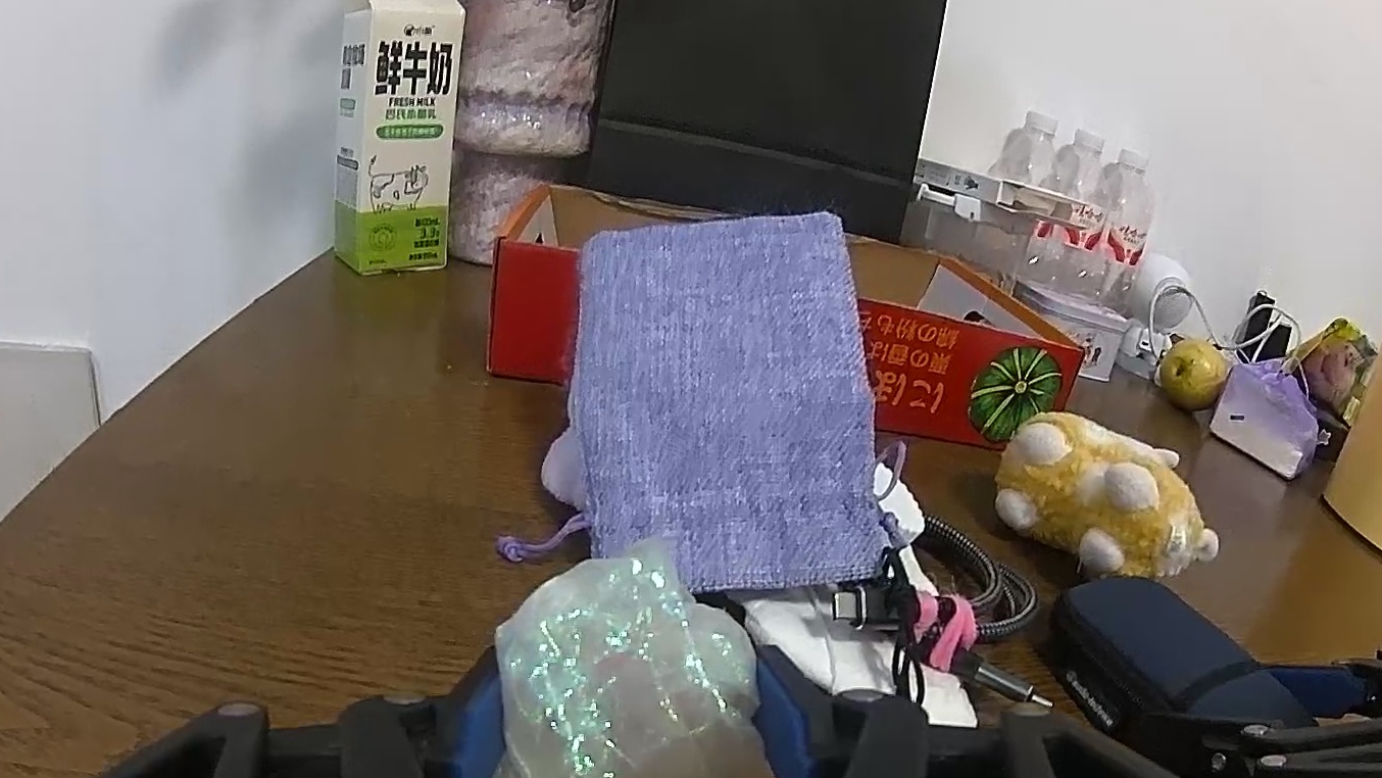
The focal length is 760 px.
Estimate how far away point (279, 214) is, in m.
0.652
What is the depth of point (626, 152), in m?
0.539
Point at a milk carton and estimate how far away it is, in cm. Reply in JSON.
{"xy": [405, 23], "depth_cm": 44.0}
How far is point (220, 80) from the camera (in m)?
0.581
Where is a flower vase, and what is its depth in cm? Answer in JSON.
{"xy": [536, 23], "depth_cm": 47.6}
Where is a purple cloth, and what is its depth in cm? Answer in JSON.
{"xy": [718, 406], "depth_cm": 23.3}
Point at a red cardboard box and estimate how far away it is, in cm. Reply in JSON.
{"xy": [960, 359], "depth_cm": 37.3}
